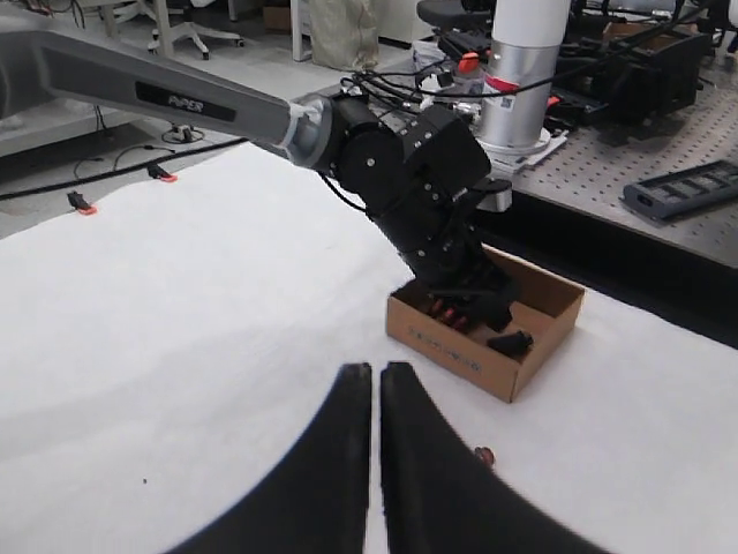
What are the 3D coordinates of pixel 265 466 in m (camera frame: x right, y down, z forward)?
(-0.089, 0.176, 0.462)

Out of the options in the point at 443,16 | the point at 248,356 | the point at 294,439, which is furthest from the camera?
the point at 443,16

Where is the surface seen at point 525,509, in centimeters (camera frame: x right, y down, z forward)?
(1.9, 3.2, 7.0)

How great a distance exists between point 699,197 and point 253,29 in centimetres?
414.0

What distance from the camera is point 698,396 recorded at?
1.723 ft

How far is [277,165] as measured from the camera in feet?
2.92

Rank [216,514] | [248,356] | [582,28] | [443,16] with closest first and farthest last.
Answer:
[216,514]
[248,356]
[582,28]
[443,16]

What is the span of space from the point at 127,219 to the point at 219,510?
456 millimetres

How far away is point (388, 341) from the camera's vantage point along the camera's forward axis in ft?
1.90

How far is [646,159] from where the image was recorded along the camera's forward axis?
0.81 metres

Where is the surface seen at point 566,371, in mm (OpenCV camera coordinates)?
(187, 117, 549)

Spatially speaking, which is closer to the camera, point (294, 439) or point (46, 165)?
point (294, 439)

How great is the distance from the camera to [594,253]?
0.71m

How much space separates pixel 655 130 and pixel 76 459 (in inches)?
35.17

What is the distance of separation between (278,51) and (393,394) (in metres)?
4.08

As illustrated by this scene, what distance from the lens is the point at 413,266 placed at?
1.708 ft

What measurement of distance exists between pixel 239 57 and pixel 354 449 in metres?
3.98

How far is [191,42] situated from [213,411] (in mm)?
4020

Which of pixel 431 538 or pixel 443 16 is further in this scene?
pixel 443 16

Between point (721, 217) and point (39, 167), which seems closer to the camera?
point (721, 217)

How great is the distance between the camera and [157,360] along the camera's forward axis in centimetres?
55.4

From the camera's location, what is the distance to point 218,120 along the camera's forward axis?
0.42 m

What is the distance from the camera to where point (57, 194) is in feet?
7.21
